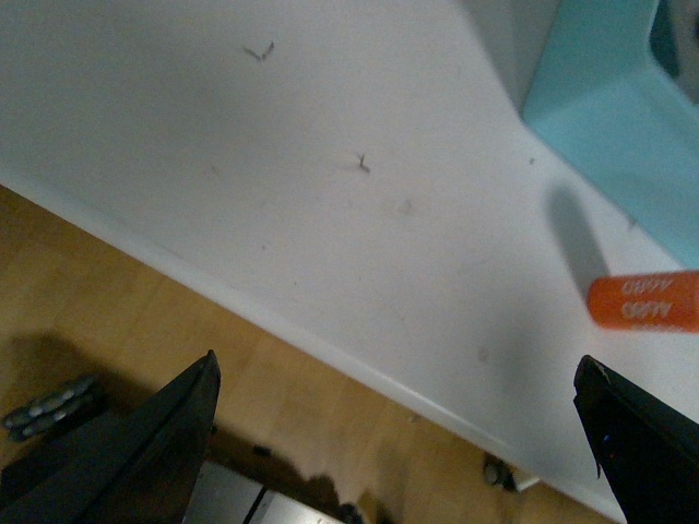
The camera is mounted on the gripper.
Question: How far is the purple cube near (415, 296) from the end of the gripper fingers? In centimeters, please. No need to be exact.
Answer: not in frame

